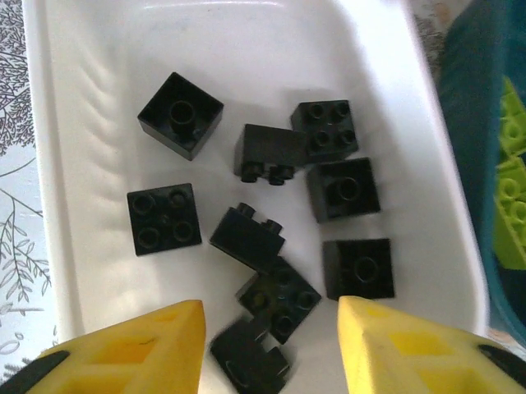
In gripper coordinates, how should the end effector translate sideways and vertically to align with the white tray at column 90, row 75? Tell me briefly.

Go 9.0 cm to the left and 5.8 cm up.

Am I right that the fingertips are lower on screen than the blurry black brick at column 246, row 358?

No.

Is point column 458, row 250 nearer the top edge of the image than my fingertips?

Yes.

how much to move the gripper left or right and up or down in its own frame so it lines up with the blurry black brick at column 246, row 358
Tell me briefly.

It's 1.1 cm to the left and 6.3 cm down.

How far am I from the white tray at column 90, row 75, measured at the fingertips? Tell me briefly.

14.6 cm in a straight line.

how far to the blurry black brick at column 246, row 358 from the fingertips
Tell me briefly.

Looks like 7.2 cm.

